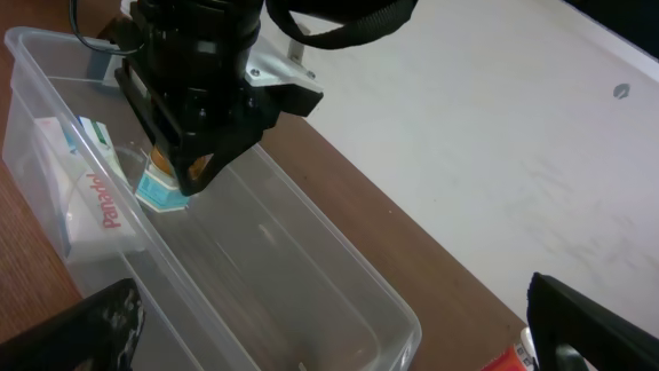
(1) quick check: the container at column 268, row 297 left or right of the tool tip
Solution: left
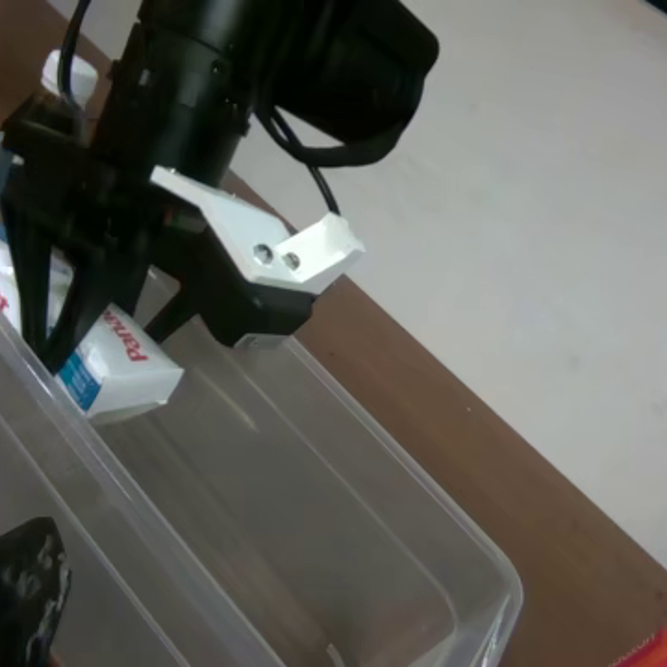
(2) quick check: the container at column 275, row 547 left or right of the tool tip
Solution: left
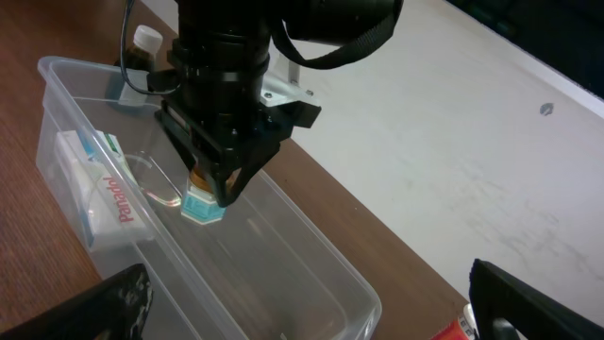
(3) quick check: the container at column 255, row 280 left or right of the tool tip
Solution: left
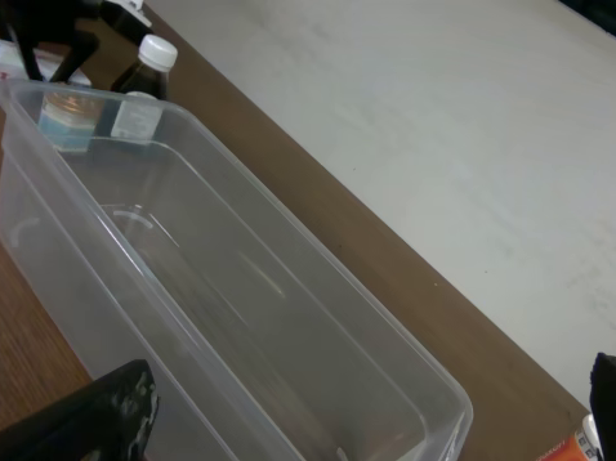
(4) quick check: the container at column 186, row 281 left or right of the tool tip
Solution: left
